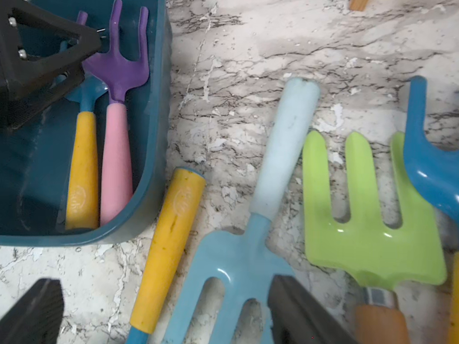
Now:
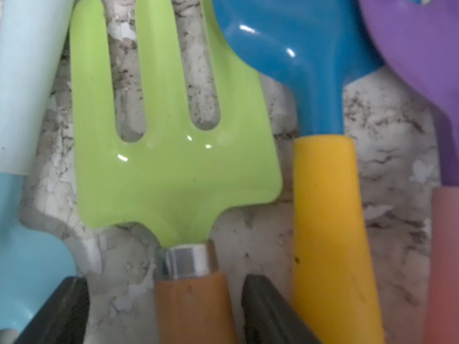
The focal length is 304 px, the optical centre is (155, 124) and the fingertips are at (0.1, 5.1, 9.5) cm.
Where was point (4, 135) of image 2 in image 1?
[268, 199]
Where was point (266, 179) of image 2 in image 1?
[434, 270]
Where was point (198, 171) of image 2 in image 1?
[384, 252]
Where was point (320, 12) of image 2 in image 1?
out of view
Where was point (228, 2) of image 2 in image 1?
[414, 160]
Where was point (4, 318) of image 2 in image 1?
[255, 293]
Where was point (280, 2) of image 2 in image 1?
[452, 169]
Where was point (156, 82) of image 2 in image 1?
[358, 195]
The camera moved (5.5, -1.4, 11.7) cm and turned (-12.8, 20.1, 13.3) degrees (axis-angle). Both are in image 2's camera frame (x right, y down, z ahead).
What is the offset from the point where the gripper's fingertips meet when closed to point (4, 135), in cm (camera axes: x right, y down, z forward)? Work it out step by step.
Match in image 1: (268, 199)
Lens distortion: small
With the camera's turn undone = (268, 199) rotated by (12.8, -20.1, -13.3) degrees = (161, 113)
Shift in x = 161 - 4 = 157 px
Pixels from centre = 161 - 155 = 6 px
Depth = (focal length · move right - pixels from centre · move ahead) / shift = (304 · 5.5 - 6 · 11.7) / 157 = (1672 - 70.2) / 157 = 1601.8 / 157 = 10.2 cm
Right of the camera = (x - centre x) · depth / focal length = (4 - 155) · 10.2 / 304 = -5.1 cm
Down from the camera = (y - centre y) · depth / focal length = (135 - 124) · 10.2 / 304 = 0.4 cm
Offset = (right, down, depth) - fingertips = (-5.1, 0.4, 10.2) - (0.1, 5.1, 9.5) = (-5.2, -4.7, 0.7) cm
Between the fingers? no
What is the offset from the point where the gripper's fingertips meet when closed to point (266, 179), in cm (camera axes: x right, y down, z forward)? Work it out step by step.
Match in image 1: (434, 270)
Lens distortion: small, but non-square pixels can throw off triangulation
Estimated depth ≈ 10.0 cm
Right of the camera = (x - centre x) · depth / focal length = (266 - 155) · 10.0 / 304 = 3.7 cm
Down from the camera = (y - centre y) · depth / focal length = (179 - 124) · 10.0 / 304 = 1.8 cm
Offset = (right, down, depth) - fingertips = (3.7, 1.8, 10.0) - (0.1, 5.1, 9.5) = (3.6, -3.3, 0.5) cm
Between the fingers? no
